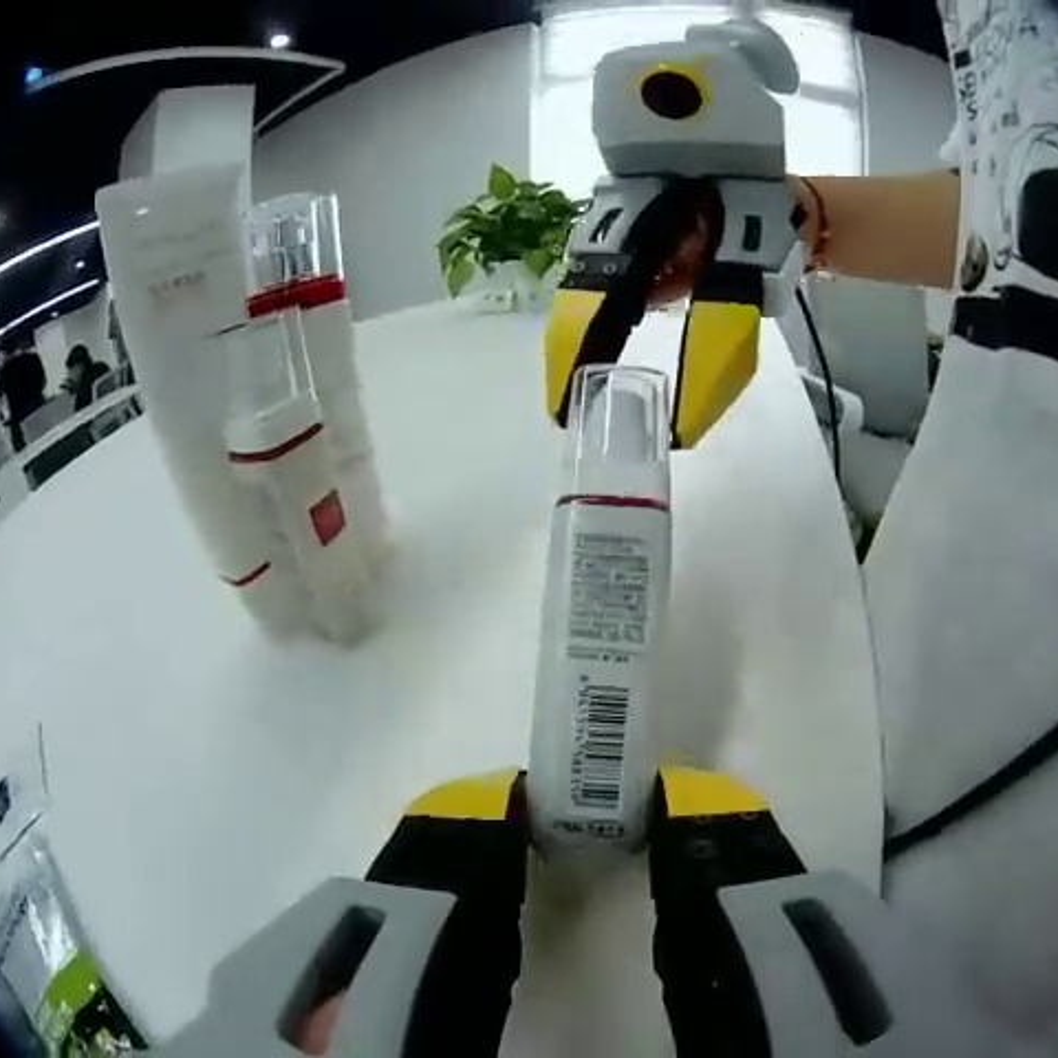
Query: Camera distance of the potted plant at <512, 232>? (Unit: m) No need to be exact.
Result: 0.85 meters
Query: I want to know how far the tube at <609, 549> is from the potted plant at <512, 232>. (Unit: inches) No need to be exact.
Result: 41 inches
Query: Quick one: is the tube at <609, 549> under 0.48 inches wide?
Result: nope
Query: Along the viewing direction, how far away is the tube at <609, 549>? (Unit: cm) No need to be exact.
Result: 10 centimeters
